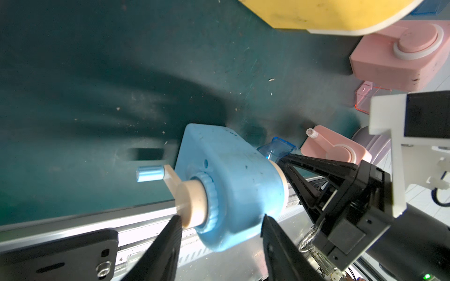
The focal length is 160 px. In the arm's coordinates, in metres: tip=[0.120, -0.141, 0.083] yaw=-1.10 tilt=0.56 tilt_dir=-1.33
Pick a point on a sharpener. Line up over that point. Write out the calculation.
Sharpener: pixel (233, 179)
Where the gripper would land: (223, 226)
Gap right in the picture ≈ 0.010 m
Gap up in the picture ≈ 0.027 m
Picture right, in the arm's axes = (cos(yaw), sin(yaw)) = (cos(-1.10), sin(-1.10)) = (0.454, -0.891)
Picture up, in the arm's axes = (-sin(yaw), cos(yaw)) = (0.891, 0.454)
Move = gap right × picture right + gap up × picture up = 0.010 × (0.454, -0.891) + 0.027 × (0.891, 0.454) = (0.029, 0.003) m
New position = tip + move = (0.120, -0.141) + (0.029, 0.003) = (0.149, -0.138) m
Distance to move = √(0.029² + 0.003²) = 0.029 m
Already lined up (within 0.02 m)? 0.029 ≥ 0.02, so no
